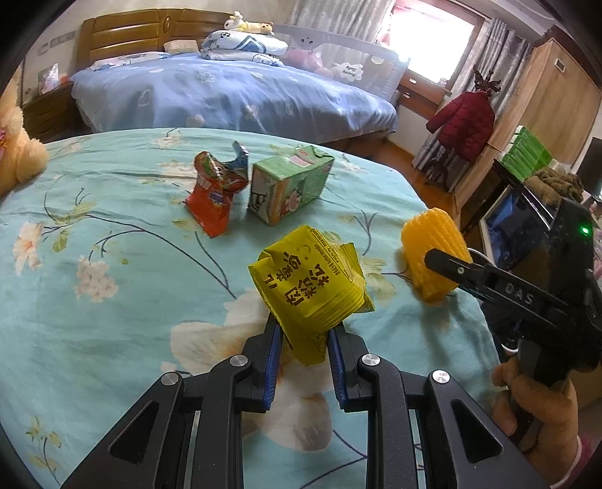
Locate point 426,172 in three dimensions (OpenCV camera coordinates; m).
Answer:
(1.267, -0.891, 2.076)

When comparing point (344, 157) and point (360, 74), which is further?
point (360, 74)

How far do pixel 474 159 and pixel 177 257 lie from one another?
7.680 feet

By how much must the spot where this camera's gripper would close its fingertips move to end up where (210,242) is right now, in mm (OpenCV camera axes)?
(-71, -47, 38)

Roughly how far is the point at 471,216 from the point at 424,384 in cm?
145.6

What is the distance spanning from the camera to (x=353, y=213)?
0.246 m

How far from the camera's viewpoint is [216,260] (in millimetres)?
160

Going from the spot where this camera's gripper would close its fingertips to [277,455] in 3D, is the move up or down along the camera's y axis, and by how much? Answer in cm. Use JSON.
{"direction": "down", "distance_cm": 7.2}

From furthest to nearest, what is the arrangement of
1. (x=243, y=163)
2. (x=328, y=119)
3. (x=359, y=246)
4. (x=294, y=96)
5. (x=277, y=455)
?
(x=328, y=119) > (x=294, y=96) > (x=359, y=246) > (x=243, y=163) > (x=277, y=455)

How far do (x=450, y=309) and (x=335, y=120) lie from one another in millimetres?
779

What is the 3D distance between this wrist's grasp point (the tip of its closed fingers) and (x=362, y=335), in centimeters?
5.2

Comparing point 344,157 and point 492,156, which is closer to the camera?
point 344,157

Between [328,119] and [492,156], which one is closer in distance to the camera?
[328,119]

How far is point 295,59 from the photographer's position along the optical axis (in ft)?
5.110

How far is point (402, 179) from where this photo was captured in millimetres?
362

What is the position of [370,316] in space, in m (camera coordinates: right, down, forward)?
(0.050, 0.044, 0.168)

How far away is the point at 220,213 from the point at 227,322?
9.0 centimetres

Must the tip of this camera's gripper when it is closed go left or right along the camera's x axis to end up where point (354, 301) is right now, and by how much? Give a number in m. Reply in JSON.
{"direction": "right", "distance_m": 0.023}

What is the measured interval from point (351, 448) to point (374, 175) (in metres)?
0.345

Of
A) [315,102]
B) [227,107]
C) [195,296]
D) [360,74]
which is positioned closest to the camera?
[195,296]

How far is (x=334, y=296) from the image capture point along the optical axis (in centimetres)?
10.4

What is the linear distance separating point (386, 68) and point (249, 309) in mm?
1994

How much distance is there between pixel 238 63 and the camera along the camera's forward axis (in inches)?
37.03

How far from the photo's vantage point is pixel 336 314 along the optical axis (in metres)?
0.104

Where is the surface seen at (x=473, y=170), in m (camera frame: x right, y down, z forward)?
(1.466, -0.764, 1.529)

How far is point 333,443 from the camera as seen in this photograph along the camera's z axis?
104mm

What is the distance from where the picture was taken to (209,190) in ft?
0.587
